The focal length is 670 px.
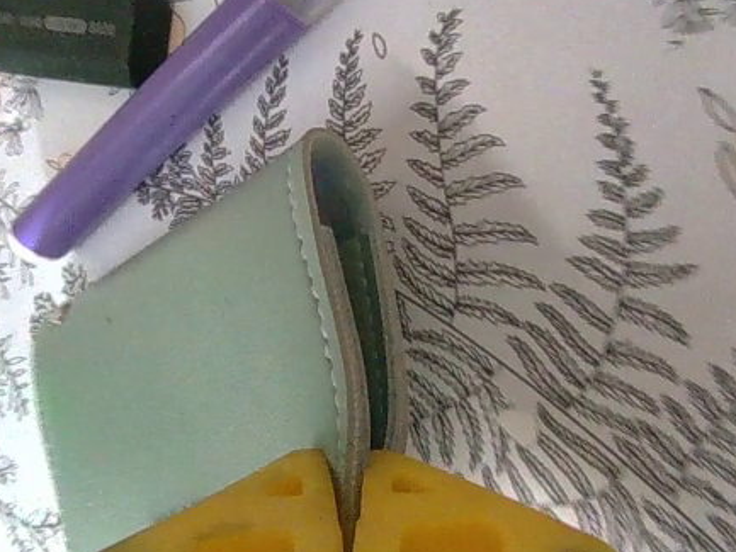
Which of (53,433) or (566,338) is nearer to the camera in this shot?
(566,338)

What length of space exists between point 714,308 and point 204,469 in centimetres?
8.7

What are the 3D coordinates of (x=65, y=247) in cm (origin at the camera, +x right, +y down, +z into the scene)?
(-7.6, -0.7, 16.3)

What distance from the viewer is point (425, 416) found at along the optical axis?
0.127m

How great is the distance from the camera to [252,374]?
0.107 metres

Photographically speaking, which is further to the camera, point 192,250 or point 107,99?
point 107,99

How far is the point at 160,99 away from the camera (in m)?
0.136

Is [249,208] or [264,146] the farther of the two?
[264,146]

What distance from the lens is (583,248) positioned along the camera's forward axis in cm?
11.0

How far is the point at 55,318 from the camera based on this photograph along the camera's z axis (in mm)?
179

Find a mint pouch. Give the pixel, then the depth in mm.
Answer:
(198,372), 117 mm

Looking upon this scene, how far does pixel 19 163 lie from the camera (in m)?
0.182

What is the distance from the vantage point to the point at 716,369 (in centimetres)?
10.3

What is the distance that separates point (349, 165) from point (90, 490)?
9.3 cm

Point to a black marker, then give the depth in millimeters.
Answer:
(43, 19), 152 millimeters

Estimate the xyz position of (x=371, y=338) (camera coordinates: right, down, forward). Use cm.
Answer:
(0.0, 1.0, 11.3)

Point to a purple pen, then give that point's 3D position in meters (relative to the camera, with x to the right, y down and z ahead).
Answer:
[189,84], at (-0.037, -0.040, 0.133)

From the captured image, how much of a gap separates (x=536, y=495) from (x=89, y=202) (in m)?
0.116

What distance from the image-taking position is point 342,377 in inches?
3.66
